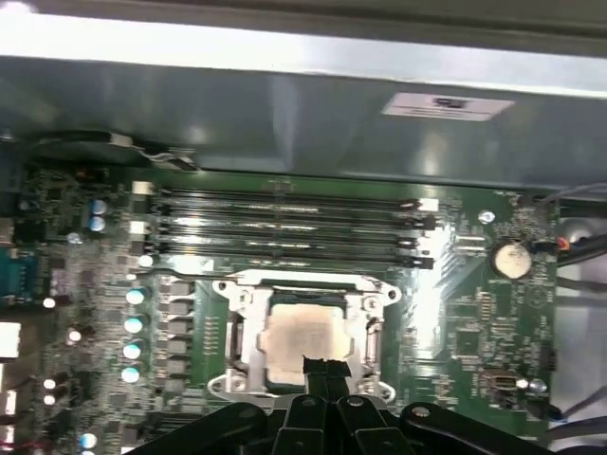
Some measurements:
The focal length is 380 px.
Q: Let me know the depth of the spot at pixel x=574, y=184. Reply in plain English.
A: Around 19.8 centimetres.
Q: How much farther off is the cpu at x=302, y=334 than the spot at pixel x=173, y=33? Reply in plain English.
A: My estimate is 14.3 centimetres.
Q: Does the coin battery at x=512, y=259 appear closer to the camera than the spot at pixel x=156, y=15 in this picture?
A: no
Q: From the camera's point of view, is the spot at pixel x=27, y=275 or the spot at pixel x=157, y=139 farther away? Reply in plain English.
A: It would be the spot at pixel x=27, y=275.
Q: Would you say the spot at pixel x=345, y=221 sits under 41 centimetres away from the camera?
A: yes
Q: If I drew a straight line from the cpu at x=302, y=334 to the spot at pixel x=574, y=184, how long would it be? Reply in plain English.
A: Approximately 16.6 centimetres.
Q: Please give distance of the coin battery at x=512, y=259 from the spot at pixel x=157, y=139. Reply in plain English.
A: Estimated: 19.7 centimetres.
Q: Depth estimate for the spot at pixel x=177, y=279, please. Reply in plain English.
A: Estimated at 20.9 centimetres.
